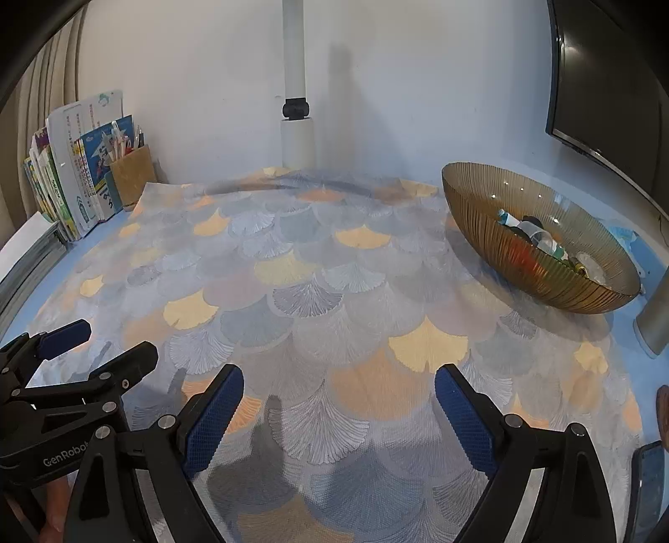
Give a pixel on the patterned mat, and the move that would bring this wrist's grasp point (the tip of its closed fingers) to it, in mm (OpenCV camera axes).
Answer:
[318,293], offset (-16, -38, 77)

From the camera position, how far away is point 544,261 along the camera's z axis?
0.438 feet

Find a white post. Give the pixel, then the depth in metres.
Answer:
(298, 121), 0.275 metres

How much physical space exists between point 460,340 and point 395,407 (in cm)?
7.1

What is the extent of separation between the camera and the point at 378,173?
0.39 meters

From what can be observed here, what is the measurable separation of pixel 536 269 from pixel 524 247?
0.83 inches

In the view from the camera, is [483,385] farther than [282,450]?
Yes

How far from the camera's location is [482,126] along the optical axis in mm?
289

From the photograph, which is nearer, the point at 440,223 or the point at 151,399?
the point at 151,399

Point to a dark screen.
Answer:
(606, 84)

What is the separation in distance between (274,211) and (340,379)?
0.670 ft

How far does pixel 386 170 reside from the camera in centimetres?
37.9

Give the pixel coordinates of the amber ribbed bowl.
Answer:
[540,247]

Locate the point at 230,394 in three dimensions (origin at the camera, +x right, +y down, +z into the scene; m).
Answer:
(-0.041, 0.038, 0.088)

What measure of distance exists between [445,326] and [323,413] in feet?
0.35

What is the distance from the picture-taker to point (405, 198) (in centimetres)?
31.8

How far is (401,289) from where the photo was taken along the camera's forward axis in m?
0.21

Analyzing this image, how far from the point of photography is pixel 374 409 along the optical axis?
0.445 ft

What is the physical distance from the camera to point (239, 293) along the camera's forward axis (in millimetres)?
206

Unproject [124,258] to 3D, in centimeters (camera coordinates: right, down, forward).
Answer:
(-28.2, -4.9, 25.3)

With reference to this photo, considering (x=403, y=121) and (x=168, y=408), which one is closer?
(x=168, y=408)
